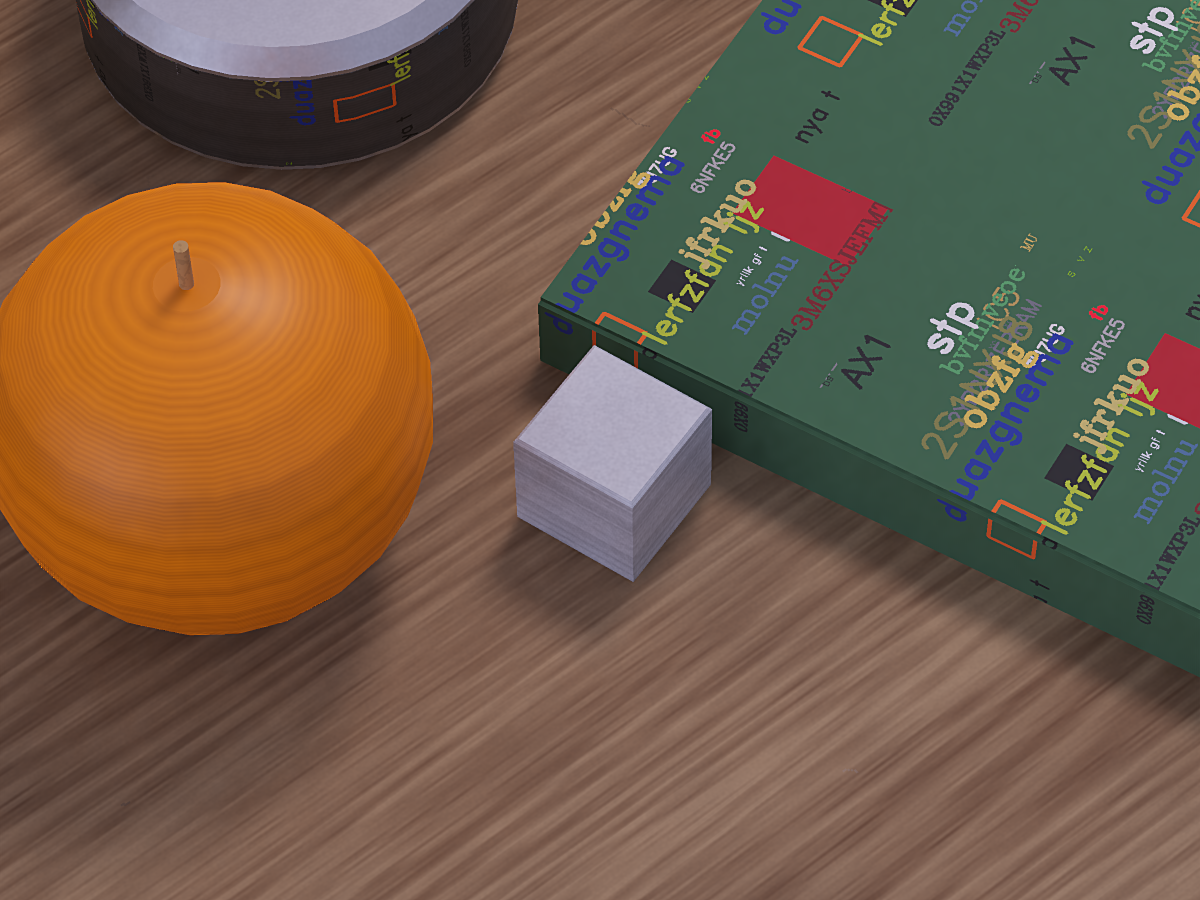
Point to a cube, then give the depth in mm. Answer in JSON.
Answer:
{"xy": [613, 462], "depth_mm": 713}

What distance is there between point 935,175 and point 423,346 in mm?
109

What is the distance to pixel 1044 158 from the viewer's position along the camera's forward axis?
0.757 metres

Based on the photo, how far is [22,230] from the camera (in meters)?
0.774

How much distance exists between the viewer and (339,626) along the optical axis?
72.4 centimetres

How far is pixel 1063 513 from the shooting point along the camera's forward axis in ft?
2.340

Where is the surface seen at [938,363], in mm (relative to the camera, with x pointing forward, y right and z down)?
(732, 60, -15)

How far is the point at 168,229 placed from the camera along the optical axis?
2.249 feet

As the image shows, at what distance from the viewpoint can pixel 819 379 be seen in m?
0.730

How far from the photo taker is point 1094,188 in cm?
75.3

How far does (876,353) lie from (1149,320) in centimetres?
4.9

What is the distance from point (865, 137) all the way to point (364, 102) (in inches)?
3.66

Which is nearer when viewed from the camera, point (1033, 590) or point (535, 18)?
point (1033, 590)

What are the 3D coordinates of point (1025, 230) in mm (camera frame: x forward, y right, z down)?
(748, 77, -40)

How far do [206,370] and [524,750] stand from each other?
9.1 centimetres

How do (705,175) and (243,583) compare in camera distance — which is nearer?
(243,583)

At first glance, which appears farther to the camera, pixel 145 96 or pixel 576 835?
pixel 145 96

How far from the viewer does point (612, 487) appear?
71.0 cm
